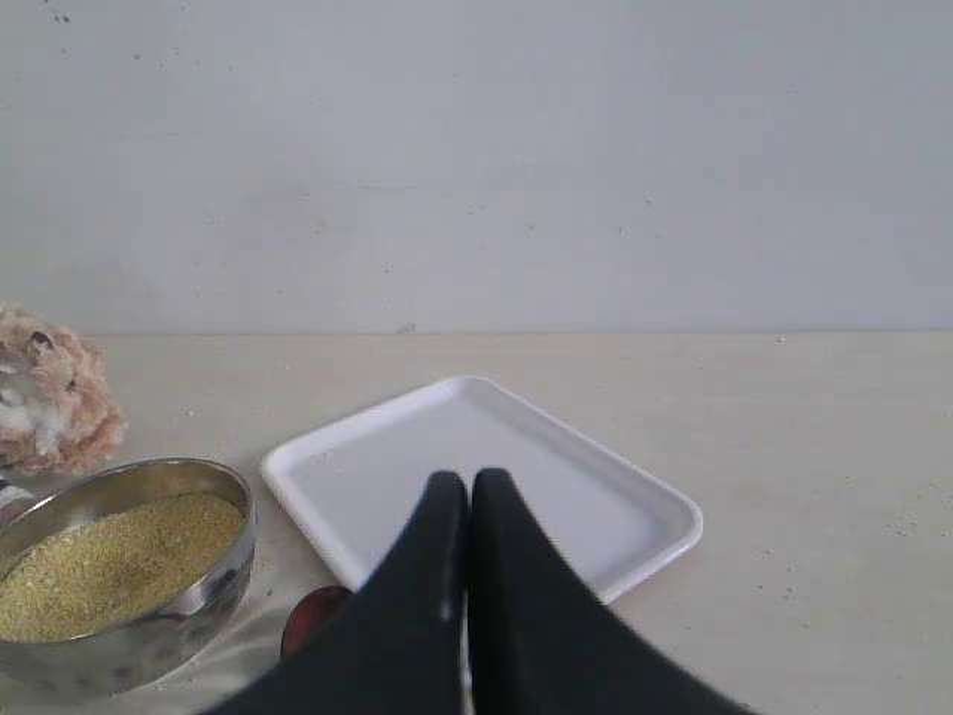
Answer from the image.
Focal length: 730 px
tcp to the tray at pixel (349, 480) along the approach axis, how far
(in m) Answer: around 0.341 m
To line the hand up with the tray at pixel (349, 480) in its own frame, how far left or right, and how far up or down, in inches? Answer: left: 3.2 in, down: 8.1 in
